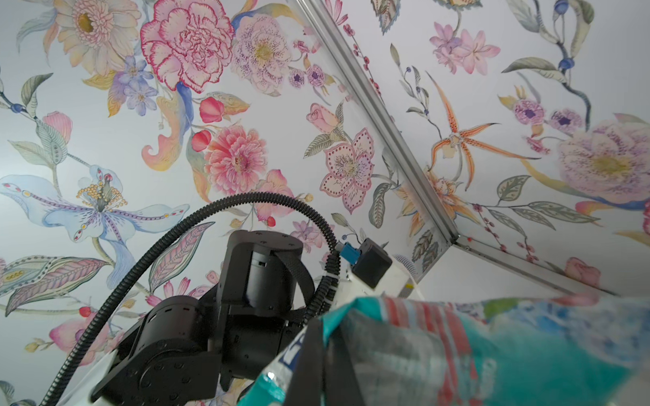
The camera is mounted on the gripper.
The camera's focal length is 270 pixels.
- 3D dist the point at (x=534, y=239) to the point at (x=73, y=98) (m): 0.83
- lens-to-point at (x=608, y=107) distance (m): 0.28
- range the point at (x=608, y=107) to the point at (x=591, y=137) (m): 0.04
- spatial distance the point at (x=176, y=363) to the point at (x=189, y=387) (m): 0.02
